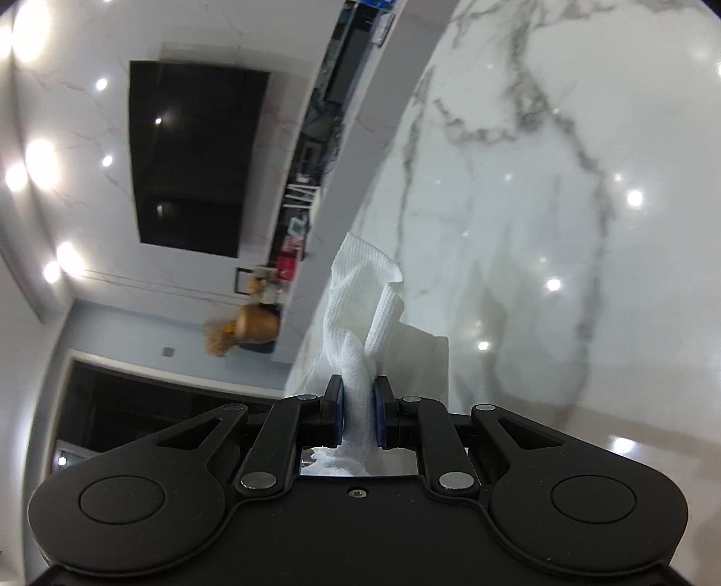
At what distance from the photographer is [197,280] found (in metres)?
2.440

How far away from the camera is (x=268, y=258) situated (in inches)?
91.60

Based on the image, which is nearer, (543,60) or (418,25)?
(543,60)

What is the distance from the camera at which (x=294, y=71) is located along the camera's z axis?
1.286 meters

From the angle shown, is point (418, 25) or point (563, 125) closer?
point (563, 125)

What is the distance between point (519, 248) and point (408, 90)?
1281mm

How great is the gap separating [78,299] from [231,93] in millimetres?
2687

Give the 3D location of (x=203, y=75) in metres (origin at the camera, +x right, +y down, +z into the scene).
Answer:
(-0.721, -1.055, 1.179)

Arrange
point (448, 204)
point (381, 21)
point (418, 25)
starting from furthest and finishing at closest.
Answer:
point (381, 21)
point (418, 25)
point (448, 204)

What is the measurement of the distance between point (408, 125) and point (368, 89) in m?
1.016

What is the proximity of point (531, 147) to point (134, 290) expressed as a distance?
10.050ft

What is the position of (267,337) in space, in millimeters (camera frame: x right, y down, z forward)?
(-767, 289, 2771)

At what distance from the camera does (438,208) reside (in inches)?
10.52

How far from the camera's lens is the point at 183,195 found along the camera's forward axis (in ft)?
5.622

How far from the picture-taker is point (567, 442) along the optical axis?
2.44 inches

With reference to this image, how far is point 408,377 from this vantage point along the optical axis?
0.486 feet

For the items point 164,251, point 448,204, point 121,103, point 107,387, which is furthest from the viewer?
point 107,387

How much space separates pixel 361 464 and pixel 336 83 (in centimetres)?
170.5

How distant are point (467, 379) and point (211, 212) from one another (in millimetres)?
1996

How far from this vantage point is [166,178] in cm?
160.4

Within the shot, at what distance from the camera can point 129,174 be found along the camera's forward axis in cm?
161.2

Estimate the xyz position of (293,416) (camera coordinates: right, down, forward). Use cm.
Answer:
(-1.7, 3.0, 8.4)

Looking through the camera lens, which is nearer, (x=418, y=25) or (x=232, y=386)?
(x=418, y=25)
